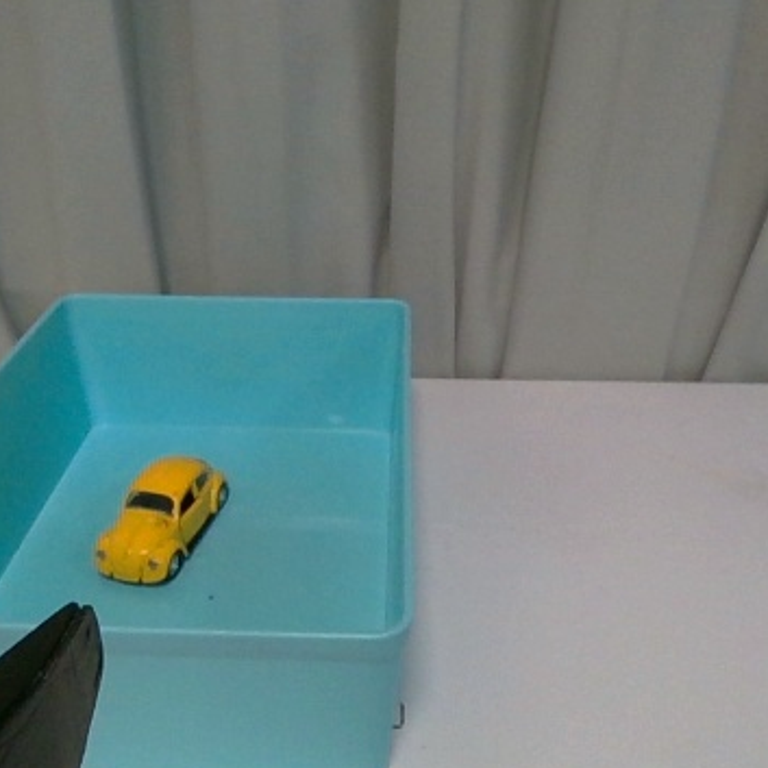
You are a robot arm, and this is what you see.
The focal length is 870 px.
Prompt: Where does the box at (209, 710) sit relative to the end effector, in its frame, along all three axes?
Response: 68 mm to the left, 200 mm down, 166 mm forward

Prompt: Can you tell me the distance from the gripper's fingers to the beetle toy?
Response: 389 mm

